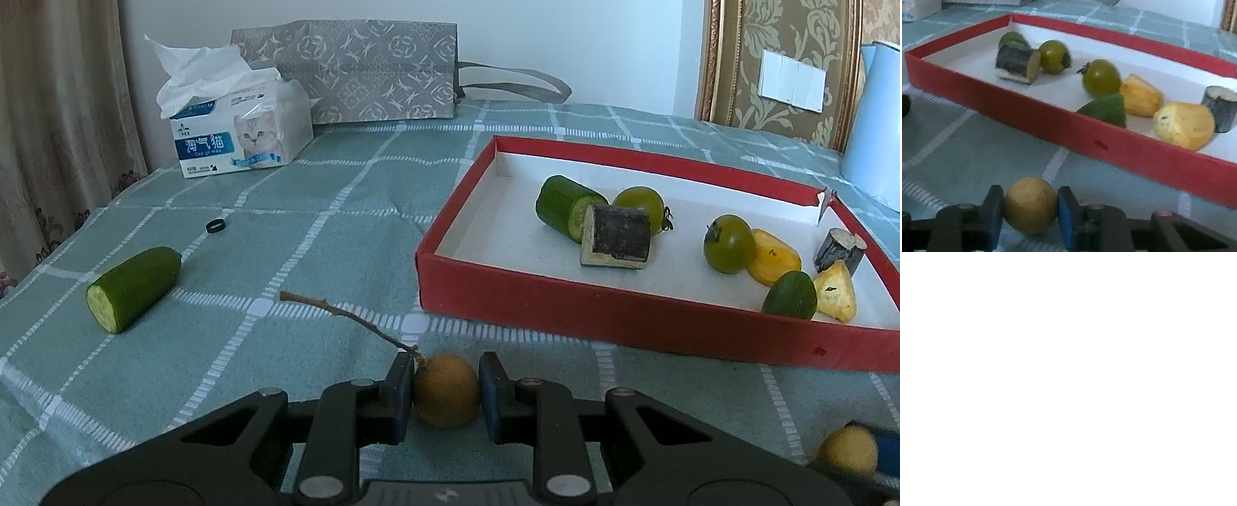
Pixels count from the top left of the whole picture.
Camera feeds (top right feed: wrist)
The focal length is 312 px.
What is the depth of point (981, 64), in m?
0.338
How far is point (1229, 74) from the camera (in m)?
0.289
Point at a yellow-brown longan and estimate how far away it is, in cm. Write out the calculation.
Pixel: (1030, 205)
Endpoints: (1030, 177), (1030, 235)
Apparent size = 235 − 177 = 58 px
True size ≈ 2.5 cm
Distance from the camera = focal length × true size ÷ apparent size = 312 × 2.5 ÷ 58 = 13.4 cm
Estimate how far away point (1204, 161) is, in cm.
16.1
